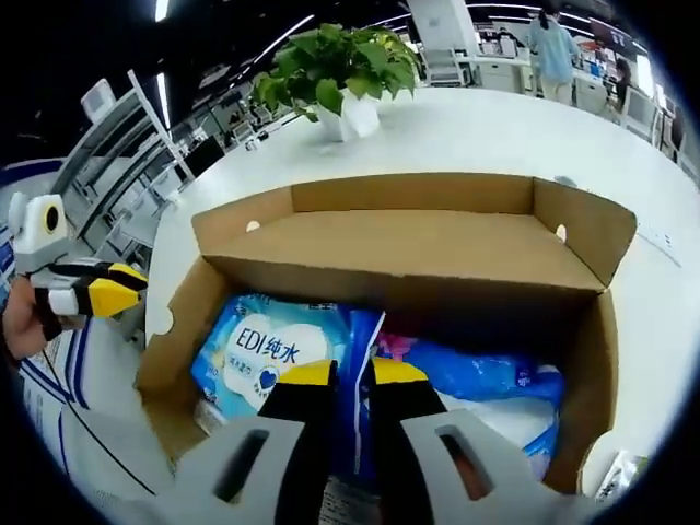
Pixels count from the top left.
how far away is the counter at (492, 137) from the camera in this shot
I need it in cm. 31.8 cm.
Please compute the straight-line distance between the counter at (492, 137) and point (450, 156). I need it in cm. 12.0 cm.
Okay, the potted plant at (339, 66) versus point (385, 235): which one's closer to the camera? Point (385, 235).
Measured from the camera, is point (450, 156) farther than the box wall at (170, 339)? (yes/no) Yes.
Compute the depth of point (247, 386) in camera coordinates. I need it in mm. 135 mm.
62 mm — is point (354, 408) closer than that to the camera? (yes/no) No.
